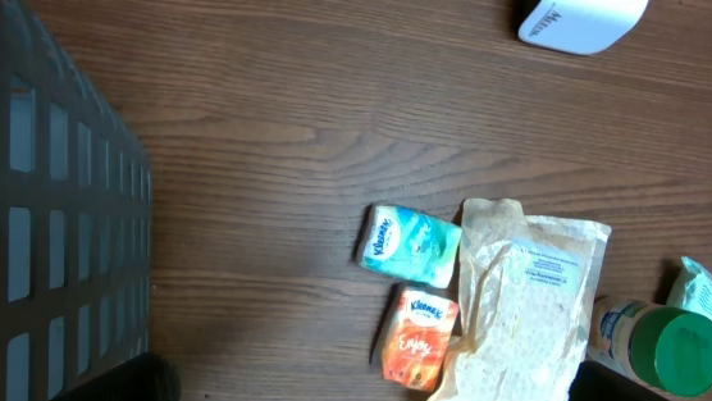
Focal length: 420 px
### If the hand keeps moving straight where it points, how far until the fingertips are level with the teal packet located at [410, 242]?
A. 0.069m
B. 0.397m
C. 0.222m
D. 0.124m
C

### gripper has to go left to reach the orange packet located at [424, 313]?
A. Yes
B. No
B

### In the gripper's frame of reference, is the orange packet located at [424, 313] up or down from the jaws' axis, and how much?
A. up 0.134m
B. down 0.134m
B

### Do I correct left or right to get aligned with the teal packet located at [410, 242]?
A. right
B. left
A

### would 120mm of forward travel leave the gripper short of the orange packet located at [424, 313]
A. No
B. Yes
B

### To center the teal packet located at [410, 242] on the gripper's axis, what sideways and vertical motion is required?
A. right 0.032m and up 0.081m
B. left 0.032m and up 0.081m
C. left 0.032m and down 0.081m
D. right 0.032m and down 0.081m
D

